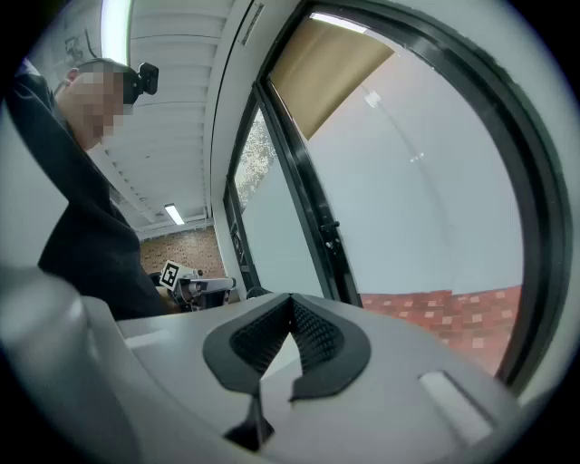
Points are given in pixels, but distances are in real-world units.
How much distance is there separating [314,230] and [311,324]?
2.074 ft

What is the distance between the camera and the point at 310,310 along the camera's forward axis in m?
0.08

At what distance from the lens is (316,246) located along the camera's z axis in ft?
2.26

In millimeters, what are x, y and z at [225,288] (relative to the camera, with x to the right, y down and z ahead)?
(-151, 135, 282)

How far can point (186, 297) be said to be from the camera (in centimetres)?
23.6

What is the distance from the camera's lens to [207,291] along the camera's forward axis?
10.22 inches

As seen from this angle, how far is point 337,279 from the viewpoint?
662 mm

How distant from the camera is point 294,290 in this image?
3.329 ft

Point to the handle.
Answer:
[332,226]

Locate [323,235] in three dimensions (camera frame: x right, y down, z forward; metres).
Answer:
(0.164, 0.027, 0.695)

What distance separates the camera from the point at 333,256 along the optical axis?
671 mm

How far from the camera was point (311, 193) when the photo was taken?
2.343 feet
